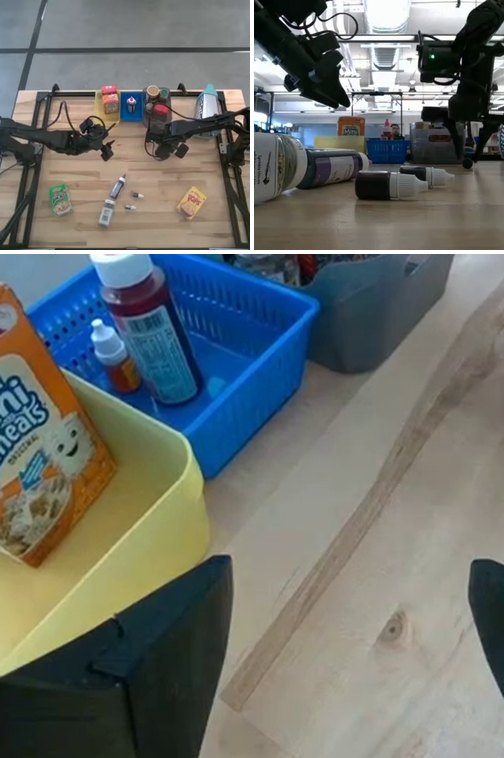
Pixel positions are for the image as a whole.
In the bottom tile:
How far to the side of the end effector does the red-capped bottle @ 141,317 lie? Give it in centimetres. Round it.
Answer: left by 10 centimetres
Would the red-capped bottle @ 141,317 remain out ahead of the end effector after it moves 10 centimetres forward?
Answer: yep
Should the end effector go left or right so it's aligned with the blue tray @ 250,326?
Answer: left
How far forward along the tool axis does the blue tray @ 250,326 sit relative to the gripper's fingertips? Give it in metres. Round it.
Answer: about 0.22 metres
